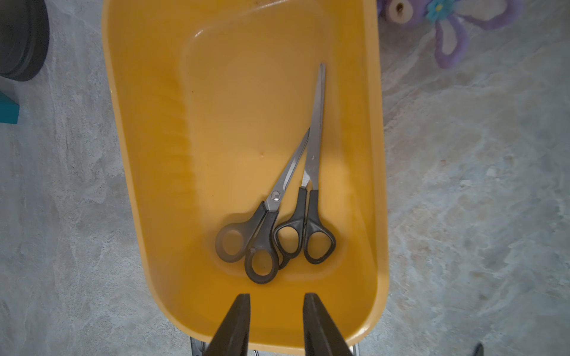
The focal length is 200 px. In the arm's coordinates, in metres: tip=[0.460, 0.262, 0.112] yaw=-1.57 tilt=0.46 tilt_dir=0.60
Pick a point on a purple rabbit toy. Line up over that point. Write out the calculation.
Purple rabbit toy: at (489, 14)
Where the gripper would land: (303, 239)
Offset right in the picture ≈ 0.104 m
Offset up in the picture ≈ 0.138 m
Picture right, in the arm's axes = (cos(yaw), sin(yaw)) = (cos(-1.57), sin(-1.57)) = (0.001, -1.000)
Picture up, in the arm's axes = (-sin(yaw), cos(yaw)) = (1.000, 0.001)
Move = offset right × picture right + offset up × picture up = 0.104 × (0.001, -1.000) + 0.138 × (1.000, 0.001) = (0.138, -0.104) m
New position = tip + move = (0.460, 0.262) + (0.138, -0.104) = (0.598, 0.158) m
Length of the move = √(0.138² + (-0.104)²) = 0.173 m
Lined up before moving (within 0.02 m)? 0.173 ≥ 0.02, so no
